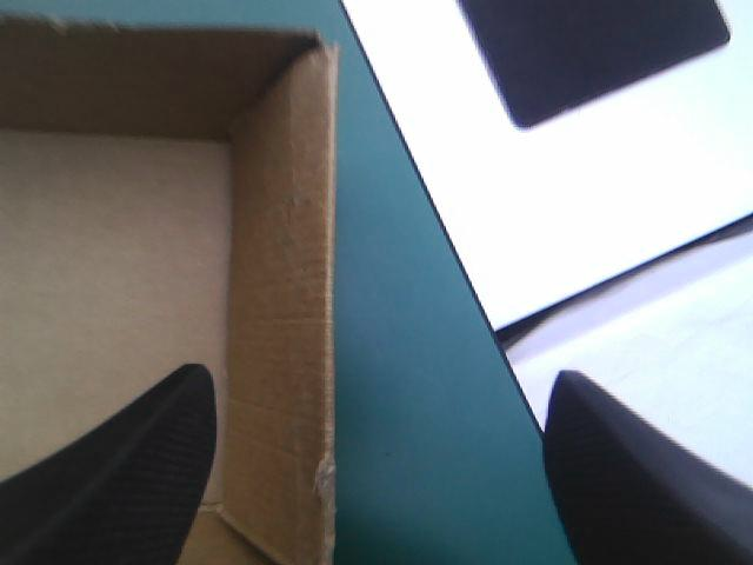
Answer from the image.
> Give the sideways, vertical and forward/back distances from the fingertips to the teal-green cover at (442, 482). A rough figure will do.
right: 3 centimeters / down: 13 centimeters / forward: 12 centimeters
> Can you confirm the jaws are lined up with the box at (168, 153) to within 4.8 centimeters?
no
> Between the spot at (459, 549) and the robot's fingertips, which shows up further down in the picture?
the spot at (459, 549)
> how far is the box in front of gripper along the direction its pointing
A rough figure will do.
17 centimeters
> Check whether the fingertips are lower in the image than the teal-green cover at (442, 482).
no
